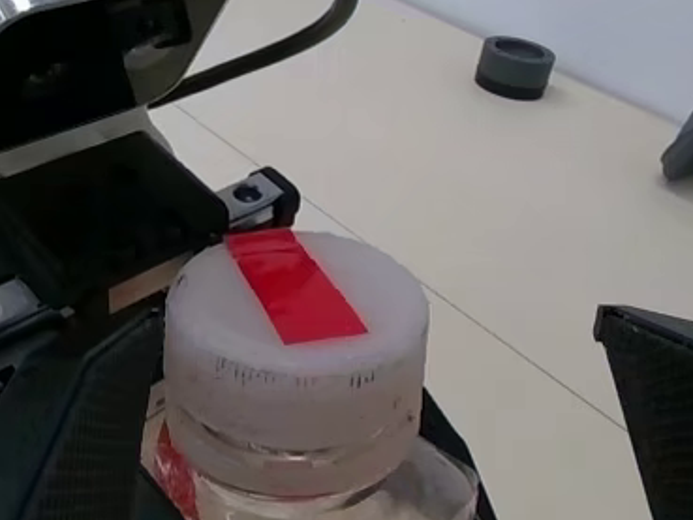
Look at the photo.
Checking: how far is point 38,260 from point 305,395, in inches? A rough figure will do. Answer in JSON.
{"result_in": 2}
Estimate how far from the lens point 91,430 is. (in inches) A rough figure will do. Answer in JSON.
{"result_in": 3}
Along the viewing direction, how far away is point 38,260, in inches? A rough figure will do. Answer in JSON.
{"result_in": 5}
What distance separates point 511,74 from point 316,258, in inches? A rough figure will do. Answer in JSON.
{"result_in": 21}
